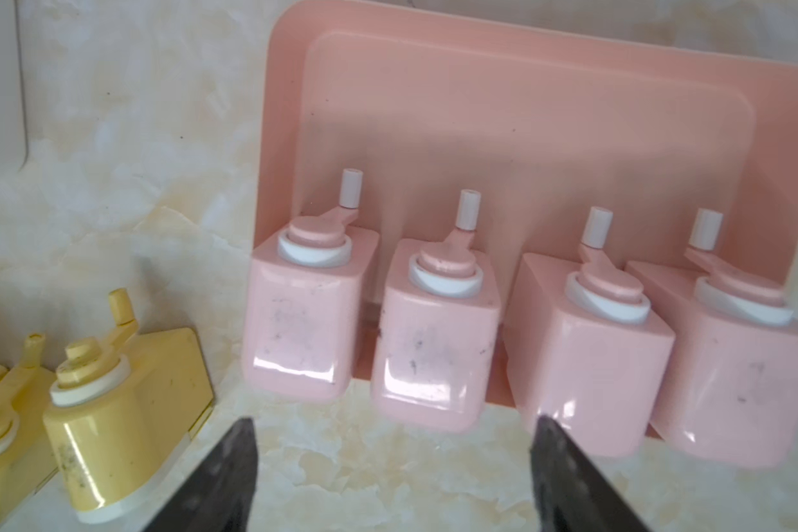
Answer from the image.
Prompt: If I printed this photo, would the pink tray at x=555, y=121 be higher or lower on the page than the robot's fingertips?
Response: higher

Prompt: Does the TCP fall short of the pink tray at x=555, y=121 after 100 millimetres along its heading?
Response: yep

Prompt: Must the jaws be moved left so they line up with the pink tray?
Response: nope

